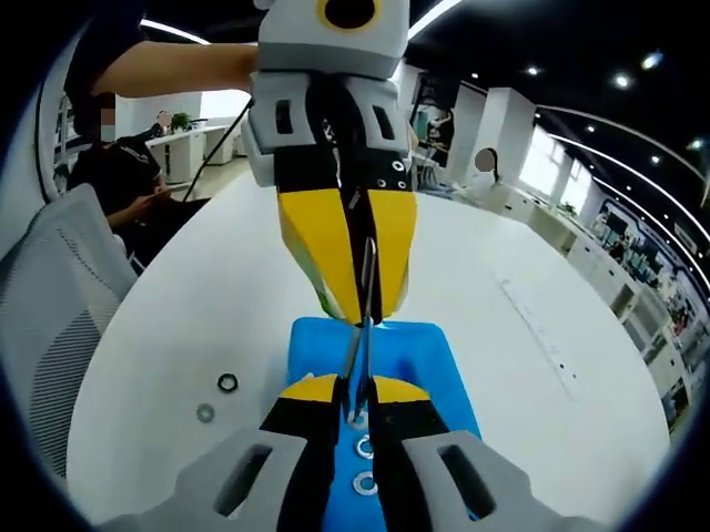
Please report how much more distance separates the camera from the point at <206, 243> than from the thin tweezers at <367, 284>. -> 22.4 cm
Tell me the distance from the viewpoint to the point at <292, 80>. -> 8.8 cm
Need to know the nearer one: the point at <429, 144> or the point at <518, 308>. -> the point at <518, 308>
